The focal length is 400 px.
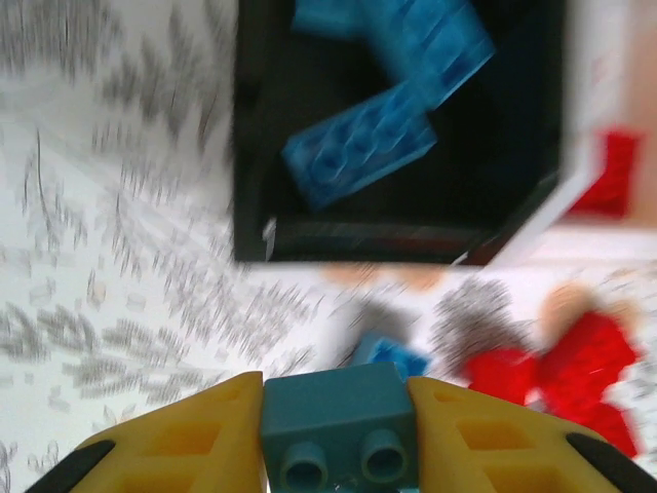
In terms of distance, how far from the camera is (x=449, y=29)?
0.17 metres

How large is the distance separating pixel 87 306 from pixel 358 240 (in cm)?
12.8

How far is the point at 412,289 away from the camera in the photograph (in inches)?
8.65

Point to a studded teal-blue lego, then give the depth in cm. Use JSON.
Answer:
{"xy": [337, 406], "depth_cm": 8.1}

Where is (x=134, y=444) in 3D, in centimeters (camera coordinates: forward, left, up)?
(6.4, 3.2, -3.2)

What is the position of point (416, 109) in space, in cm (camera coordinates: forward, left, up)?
(17.9, -3.8, 6.2)

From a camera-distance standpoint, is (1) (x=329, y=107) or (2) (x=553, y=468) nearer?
(2) (x=553, y=468)

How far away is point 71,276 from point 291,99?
0.13 meters

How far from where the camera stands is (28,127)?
0.566ft

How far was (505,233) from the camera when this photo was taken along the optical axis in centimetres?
17.1

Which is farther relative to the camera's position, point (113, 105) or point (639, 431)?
point (639, 431)

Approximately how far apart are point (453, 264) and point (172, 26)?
171mm

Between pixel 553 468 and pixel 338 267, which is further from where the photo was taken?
pixel 338 267

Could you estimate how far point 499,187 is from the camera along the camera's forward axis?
0.17 m

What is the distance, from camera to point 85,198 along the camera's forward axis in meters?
0.18

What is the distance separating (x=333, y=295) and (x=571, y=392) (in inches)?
5.87

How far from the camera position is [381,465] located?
0.08m

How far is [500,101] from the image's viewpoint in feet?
0.55
